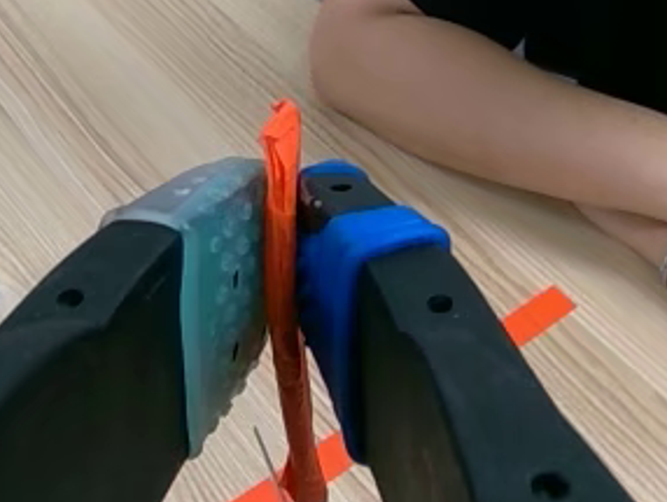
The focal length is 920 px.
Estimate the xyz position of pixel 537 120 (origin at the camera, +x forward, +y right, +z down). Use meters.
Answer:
(0.548, 0.124, -0.080)

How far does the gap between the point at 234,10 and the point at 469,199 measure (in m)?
0.263

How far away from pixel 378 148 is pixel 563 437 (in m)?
0.559

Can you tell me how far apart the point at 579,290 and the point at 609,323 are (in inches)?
1.08

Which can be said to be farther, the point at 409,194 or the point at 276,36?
the point at 276,36

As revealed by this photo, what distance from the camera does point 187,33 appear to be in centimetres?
69.7

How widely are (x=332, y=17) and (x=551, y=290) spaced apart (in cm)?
22.9

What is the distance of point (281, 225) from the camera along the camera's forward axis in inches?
4.84

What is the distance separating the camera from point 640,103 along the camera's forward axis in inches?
22.36

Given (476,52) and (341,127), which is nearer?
(476,52)

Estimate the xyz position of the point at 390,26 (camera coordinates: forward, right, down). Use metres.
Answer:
(0.575, 0.037, -0.143)

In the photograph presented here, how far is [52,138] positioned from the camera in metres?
0.617

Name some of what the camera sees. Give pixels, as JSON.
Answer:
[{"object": "orange-red strip", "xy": [285, 321]}]

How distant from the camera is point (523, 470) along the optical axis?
6.9 centimetres

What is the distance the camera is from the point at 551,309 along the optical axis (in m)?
0.539

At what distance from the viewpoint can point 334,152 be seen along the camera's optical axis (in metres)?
0.618

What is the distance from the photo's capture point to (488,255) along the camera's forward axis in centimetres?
56.5
